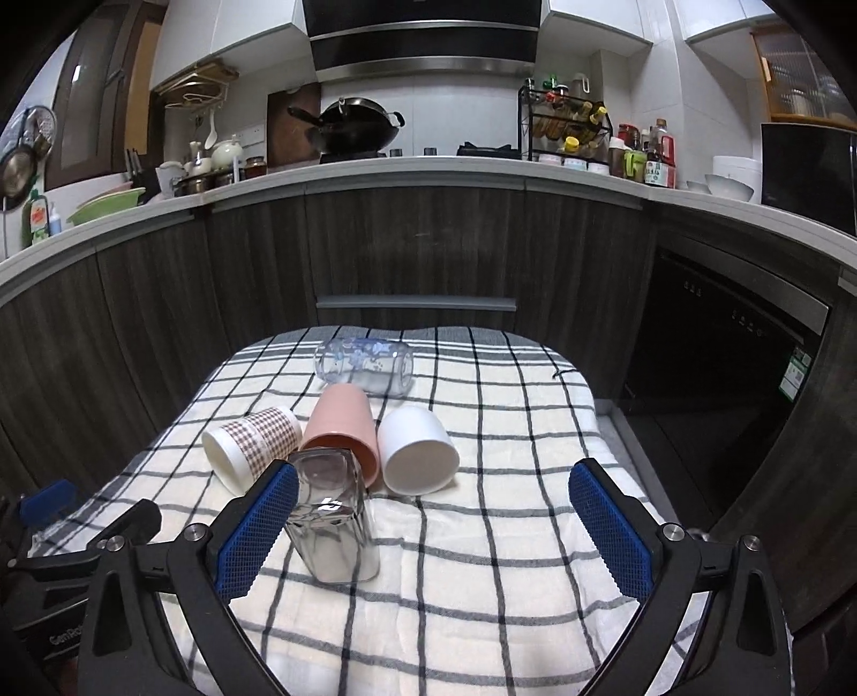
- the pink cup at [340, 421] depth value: 27.3 cm
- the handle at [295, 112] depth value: 63.6 cm
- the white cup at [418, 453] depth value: 26.5 cm
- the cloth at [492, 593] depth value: 20.1 cm
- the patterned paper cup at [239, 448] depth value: 25.2 cm
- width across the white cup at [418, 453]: 6.1 cm
